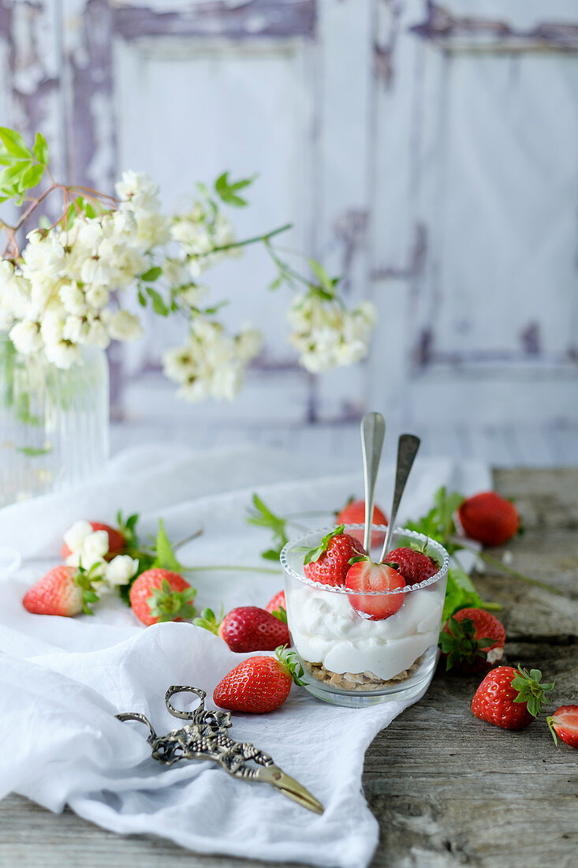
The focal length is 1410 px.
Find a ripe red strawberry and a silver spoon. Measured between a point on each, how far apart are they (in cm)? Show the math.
Ripe red strawberry: at (247, 628), depth ≈ 75.9 cm
Silver spoon: at (371, 462), depth ≈ 75.6 cm
Difference in the image plane ≈ 11.2 cm
Depth difference = 75.9 − 75.6 = 0.3 cm
Straight-line distance = √(difference in the image plane² + depth difference²) = √(11.2² + 0.3²) = 11.2 cm
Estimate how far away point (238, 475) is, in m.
1.051
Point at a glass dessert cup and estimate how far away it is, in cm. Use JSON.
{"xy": [360, 639], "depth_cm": 70.1}
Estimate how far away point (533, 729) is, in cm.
71.0
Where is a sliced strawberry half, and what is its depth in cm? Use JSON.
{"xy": [374, 583], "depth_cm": 69.8}
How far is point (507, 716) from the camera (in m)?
0.702
